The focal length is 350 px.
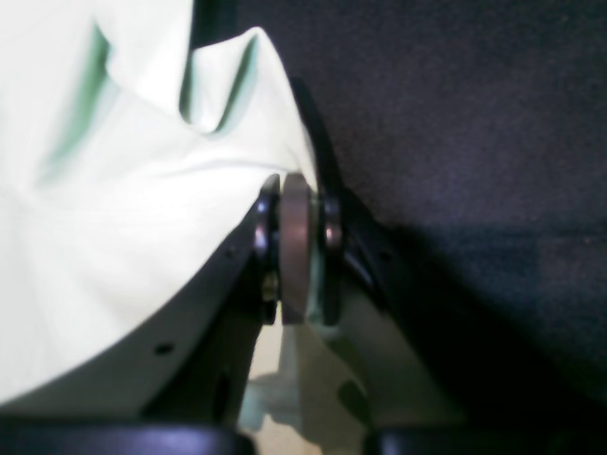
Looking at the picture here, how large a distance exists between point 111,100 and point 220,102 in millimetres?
51

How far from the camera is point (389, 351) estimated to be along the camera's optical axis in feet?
0.217

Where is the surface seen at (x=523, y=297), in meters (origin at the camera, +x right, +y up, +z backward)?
(0.067, -0.021, -0.105)

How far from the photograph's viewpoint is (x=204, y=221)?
12.6 centimetres

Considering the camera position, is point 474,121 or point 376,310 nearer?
point 376,310

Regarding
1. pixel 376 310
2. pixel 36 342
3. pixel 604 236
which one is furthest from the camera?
pixel 36 342

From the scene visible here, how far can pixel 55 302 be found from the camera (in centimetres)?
15.0

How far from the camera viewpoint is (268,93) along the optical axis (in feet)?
0.375

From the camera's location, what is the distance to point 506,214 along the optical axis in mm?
104

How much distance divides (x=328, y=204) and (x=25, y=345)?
160 mm

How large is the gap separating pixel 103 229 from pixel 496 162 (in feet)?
0.473

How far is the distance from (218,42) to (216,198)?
54 millimetres

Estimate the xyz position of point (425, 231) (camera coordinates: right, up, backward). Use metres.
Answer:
(0.039, -0.001, -0.111)

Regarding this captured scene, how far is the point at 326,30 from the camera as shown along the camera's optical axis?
0.375 feet

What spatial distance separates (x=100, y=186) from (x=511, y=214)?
0.148 meters

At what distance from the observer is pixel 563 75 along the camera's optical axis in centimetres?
9.6

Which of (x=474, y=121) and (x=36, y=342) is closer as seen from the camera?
(x=474, y=121)

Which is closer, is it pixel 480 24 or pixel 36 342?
pixel 480 24

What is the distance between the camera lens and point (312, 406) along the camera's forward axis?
127mm

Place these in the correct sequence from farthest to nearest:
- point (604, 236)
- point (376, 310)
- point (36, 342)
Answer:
1. point (36, 342)
2. point (604, 236)
3. point (376, 310)

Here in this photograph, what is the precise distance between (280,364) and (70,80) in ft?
0.444

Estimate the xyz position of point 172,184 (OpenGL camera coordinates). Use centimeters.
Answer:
(-4.8, 1.6, -12.9)

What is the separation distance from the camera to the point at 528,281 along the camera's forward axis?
104mm
